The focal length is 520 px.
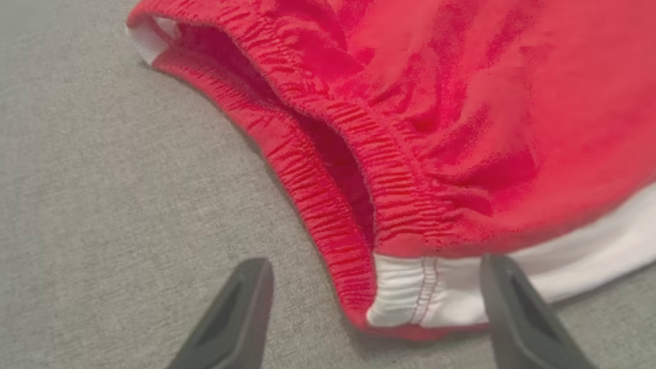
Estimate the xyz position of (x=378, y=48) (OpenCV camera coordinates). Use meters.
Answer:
(0.023, -0.059, 0.234)

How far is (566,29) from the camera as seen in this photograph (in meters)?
0.249

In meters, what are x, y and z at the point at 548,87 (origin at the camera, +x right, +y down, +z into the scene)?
(0.094, -0.042, 0.219)

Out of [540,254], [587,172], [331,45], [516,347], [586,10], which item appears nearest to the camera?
[516,347]

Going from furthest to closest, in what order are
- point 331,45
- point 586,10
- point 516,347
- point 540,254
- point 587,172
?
1. point 586,10
2. point 331,45
3. point 587,172
4. point 540,254
5. point 516,347

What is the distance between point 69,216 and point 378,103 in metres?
0.113

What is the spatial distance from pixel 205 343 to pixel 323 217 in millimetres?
92

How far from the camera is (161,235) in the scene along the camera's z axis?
18.2 cm

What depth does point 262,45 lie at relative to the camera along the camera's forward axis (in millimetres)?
203

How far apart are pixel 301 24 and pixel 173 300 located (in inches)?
4.68

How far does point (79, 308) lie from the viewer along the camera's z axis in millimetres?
165

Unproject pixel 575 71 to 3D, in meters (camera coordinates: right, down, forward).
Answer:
(0.109, -0.050, 0.226)

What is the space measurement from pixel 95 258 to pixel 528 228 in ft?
0.449

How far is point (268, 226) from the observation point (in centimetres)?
18.1

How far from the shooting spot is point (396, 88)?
0.173 meters

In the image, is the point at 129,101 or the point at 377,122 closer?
the point at 377,122

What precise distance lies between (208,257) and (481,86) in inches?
4.28

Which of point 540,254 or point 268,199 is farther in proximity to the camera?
point 268,199

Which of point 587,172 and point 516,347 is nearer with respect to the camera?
point 516,347

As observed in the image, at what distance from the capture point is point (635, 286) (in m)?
0.162

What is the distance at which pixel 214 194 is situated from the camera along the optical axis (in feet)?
0.631

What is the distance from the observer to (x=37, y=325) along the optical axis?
16.2 centimetres

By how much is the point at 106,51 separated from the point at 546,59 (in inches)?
8.09
